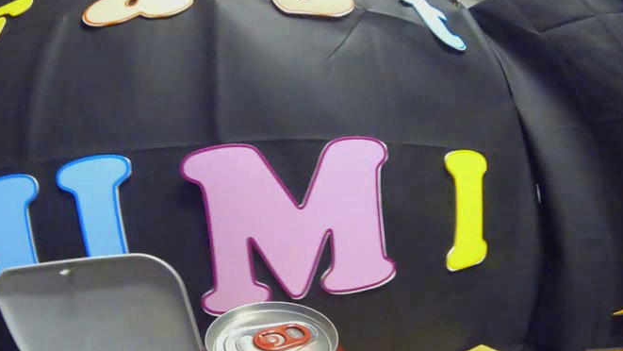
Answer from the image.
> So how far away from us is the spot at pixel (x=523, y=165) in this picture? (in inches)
28.4 inches
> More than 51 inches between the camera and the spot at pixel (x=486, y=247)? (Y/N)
N
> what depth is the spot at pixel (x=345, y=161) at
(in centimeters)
51.8 centimeters
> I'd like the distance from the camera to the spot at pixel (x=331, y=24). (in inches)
21.9 inches
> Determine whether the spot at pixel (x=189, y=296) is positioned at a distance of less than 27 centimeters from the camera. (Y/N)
N
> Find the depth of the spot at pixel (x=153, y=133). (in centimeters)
42.8 centimeters
